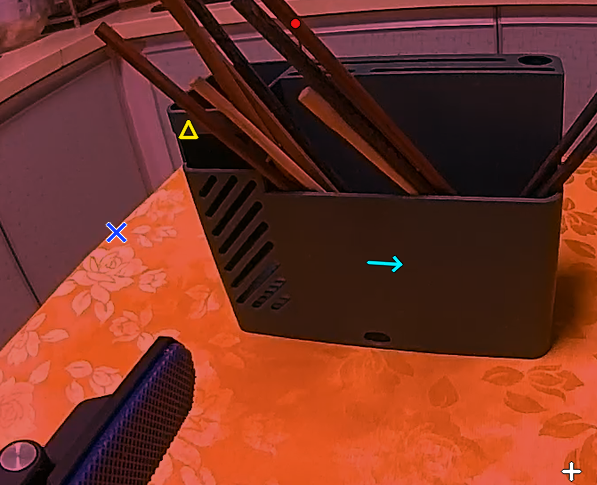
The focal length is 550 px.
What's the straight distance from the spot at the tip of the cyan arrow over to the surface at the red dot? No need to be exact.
The vector from the spot at the tip of the cyan arrow to the surface at the red dot has a length of 14 cm.
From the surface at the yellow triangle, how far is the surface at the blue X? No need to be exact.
The vector from the surface at the yellow triangle to the surface at the blue X has a length of 27 cm.
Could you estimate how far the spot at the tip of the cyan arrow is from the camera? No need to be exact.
The depth of the spot at the tip of the cyan arrow is 29 cm.
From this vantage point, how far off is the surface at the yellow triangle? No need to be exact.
The surface at the yellow triangle has a depth from the camera of 29 cm.
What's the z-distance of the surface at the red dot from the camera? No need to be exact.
The range from the camera to the surface at the red dot is 22 cm.
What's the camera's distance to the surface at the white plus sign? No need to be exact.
The depth of the surface at the white plus sign is 23 cm.
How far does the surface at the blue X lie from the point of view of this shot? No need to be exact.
The surface at the blue X appears at a camera distance of 53 cm.
